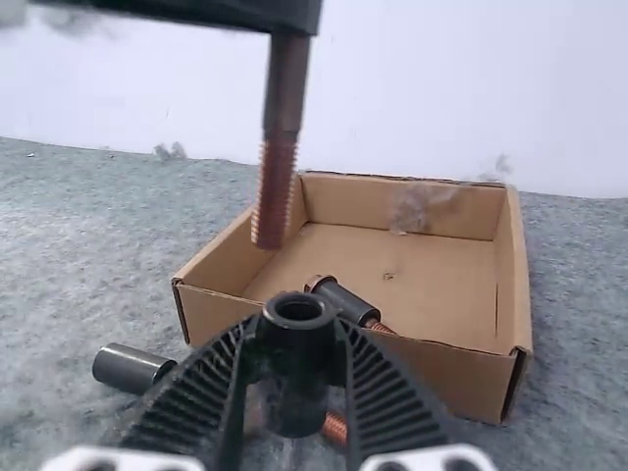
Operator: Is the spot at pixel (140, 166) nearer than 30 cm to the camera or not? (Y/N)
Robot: N
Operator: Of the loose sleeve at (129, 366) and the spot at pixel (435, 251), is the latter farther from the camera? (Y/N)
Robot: Y
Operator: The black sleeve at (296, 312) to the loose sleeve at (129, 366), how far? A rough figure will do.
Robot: 12 cm
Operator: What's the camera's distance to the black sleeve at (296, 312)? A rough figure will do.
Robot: 13 cm
